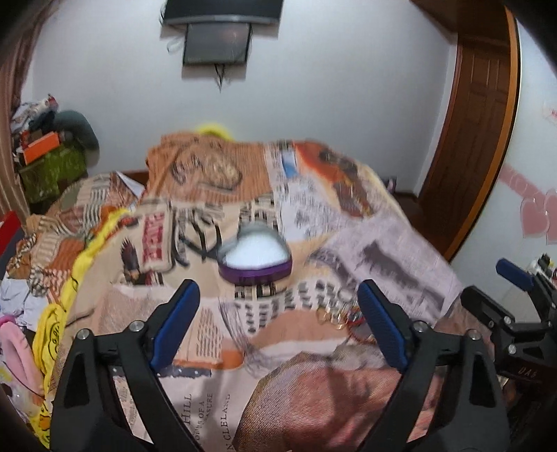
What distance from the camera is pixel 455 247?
1001 mm

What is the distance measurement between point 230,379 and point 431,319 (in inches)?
9.43

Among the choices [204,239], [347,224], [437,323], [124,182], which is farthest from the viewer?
[124,182]

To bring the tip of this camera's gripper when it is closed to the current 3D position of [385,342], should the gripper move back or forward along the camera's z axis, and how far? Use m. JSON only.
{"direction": "back", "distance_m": 0.059}

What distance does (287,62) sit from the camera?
111.0cm

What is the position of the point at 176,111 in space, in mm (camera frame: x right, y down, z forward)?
(-675, -742, 1149)

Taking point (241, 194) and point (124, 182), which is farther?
point (124, 182)

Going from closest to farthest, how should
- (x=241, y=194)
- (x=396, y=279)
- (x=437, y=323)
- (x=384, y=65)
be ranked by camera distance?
(x=437, y=323) < (x=396, y=279) < (x=241, y=194) < (x=384, y=65)

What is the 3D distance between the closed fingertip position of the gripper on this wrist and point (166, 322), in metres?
0.075

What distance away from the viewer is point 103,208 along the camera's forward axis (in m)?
0.650

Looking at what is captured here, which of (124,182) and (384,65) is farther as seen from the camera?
(384,65)

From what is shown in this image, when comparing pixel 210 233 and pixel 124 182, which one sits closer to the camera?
pixel 210 233

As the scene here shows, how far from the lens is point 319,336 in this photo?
187 mm

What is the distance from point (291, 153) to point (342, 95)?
3.080 ft

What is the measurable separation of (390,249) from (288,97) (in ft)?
4.252

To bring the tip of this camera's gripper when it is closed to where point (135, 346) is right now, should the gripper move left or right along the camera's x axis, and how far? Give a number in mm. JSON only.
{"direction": "left", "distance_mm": 50}

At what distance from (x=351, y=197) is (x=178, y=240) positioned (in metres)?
0.475

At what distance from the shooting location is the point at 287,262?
27.7 centimetres

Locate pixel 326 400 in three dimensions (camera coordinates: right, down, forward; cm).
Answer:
(3.7, 14.0, 12.4)

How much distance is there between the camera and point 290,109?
132.6cm

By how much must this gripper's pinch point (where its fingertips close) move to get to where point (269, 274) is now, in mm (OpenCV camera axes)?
(-12, 32, 144)

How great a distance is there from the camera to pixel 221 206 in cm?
47.6

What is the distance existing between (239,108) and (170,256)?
126.8 cm

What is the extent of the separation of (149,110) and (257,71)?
758 mm

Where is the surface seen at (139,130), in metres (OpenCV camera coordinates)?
(-0.961, -0.642, 1.140)

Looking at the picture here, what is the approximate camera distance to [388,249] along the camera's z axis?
35.7cm

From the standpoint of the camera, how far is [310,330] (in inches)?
7.61
